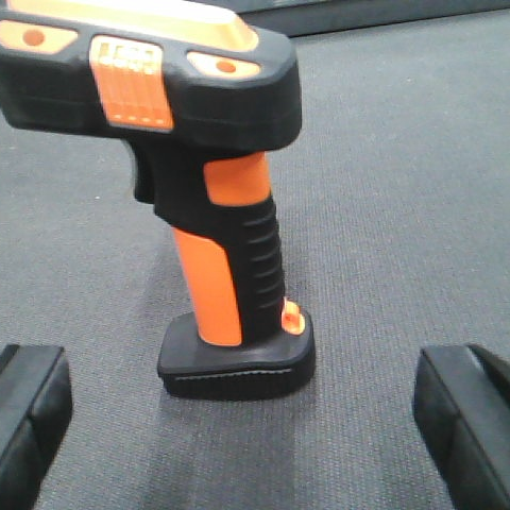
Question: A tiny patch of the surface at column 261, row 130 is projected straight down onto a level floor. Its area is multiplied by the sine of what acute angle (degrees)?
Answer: 3

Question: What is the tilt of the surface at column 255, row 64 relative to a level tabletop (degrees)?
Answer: 23

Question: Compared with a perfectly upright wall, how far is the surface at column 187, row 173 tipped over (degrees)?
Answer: 1

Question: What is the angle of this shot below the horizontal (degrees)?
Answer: 37

